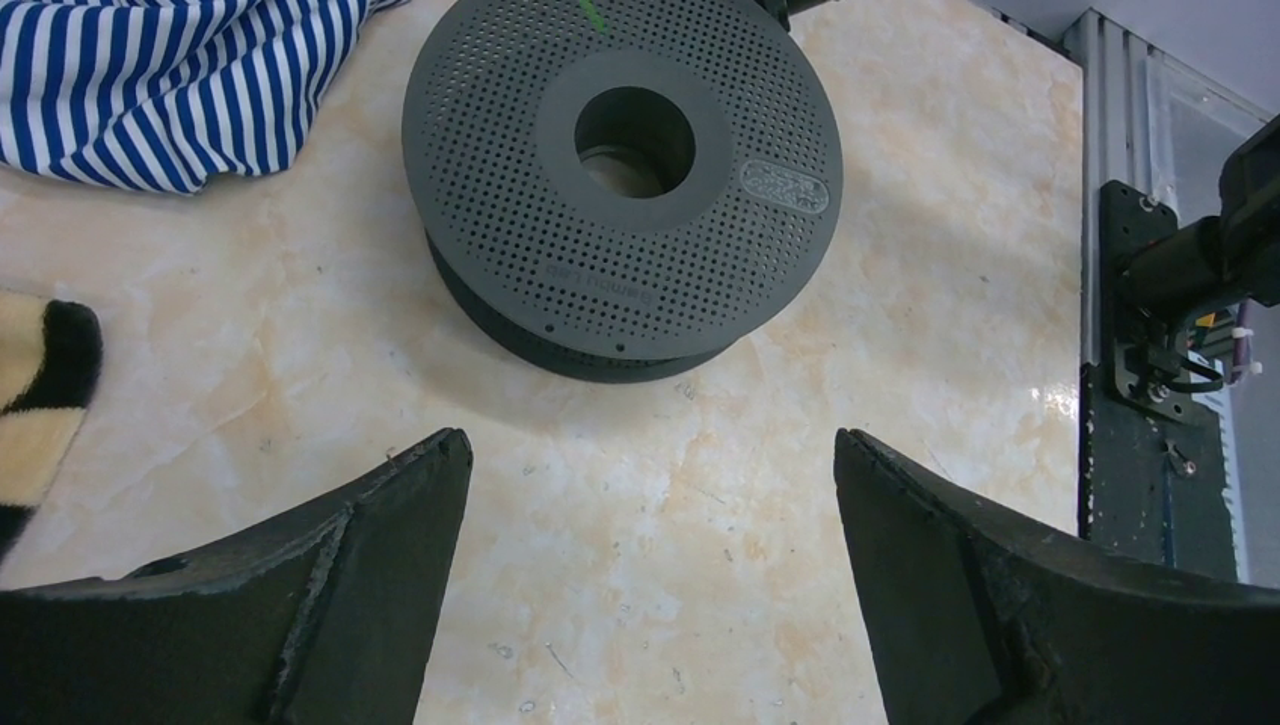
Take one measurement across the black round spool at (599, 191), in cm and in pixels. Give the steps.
Physical size ≈ 19.1 cm
Opposite edges: (412, 191), (840, 191)
Apparent size = 840 - 412 = 428 px
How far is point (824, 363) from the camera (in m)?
0.385
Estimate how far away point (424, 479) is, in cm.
12.0
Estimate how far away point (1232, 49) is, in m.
0.615
